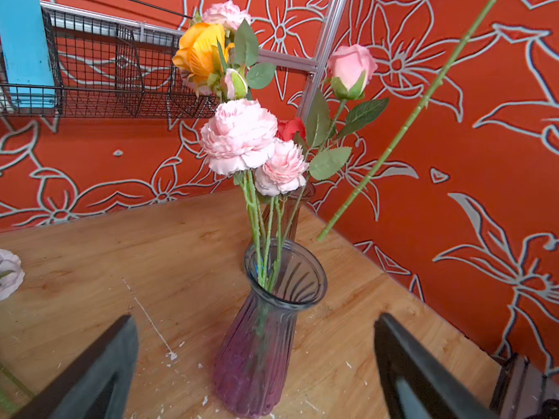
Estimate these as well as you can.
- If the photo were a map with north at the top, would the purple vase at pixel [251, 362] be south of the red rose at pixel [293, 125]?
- Yes
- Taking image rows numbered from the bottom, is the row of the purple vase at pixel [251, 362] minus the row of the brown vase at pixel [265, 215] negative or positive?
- Negative
